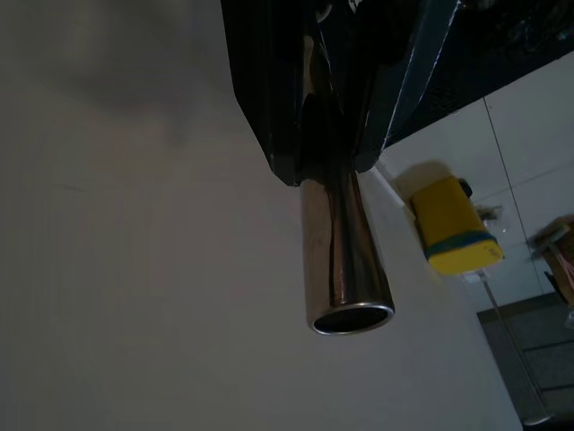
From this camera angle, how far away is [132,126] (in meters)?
0.337

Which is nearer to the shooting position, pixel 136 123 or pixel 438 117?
pixel 136 123

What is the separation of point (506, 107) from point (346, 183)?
1.162 meters

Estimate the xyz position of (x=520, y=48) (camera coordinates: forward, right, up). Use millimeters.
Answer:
(755, 497, 370)

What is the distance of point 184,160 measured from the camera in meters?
0.377

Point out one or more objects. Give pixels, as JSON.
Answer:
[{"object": "handle", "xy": [345, 270]}]

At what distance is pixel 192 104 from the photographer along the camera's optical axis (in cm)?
42.7

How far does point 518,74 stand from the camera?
0.925 meters

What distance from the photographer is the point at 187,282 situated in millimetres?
318

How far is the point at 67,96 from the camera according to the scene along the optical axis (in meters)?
0.291

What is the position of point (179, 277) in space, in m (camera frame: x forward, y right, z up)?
(0.314, -0.096, -0.049)

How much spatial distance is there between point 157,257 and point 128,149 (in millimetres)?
104

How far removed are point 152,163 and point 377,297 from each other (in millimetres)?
313

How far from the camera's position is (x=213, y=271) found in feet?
1.145

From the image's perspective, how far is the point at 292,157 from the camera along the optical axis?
3.30 inches

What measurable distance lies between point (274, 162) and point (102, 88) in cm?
31.1

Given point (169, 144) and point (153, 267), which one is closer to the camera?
point (153, 267)
